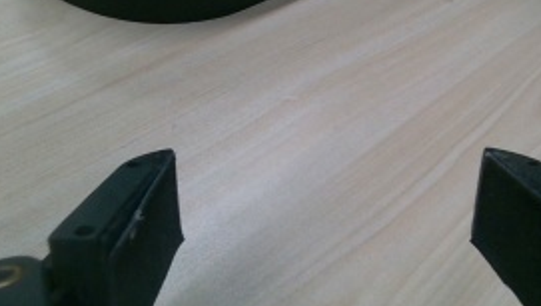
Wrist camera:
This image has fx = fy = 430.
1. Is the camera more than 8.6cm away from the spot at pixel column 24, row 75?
Yes
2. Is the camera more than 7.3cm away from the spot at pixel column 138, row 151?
Yes
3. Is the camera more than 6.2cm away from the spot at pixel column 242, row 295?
Yes
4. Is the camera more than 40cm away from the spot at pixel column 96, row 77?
No
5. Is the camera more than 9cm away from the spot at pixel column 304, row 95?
Yes
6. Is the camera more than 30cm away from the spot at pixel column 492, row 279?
No
